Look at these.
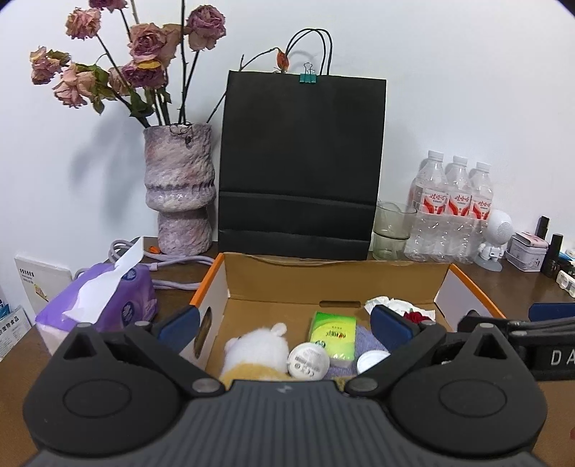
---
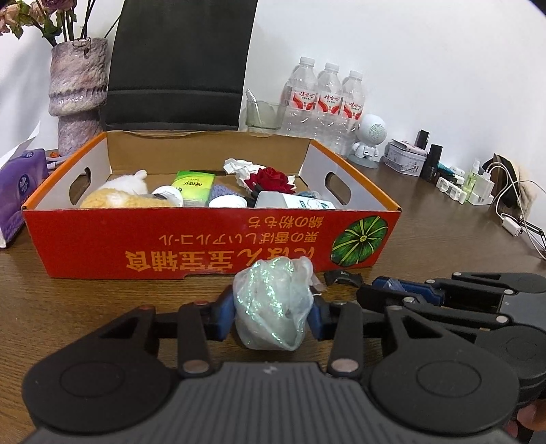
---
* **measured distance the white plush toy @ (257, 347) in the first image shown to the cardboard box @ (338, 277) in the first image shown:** 166 millimeters
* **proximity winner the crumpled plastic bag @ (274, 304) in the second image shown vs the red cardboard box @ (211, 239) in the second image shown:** the crumpled plastic bag
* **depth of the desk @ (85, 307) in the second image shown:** 154 millimeters
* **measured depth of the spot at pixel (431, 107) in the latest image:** 626 millimeters
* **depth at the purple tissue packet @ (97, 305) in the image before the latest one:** 194 millimeters
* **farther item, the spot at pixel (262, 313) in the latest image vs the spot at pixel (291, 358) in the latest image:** the spot at pixel (291, 358) in the latest image
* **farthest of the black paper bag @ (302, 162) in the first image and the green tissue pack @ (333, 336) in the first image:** the black paper bag
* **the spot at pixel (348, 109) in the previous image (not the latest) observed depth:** 370 millimeters
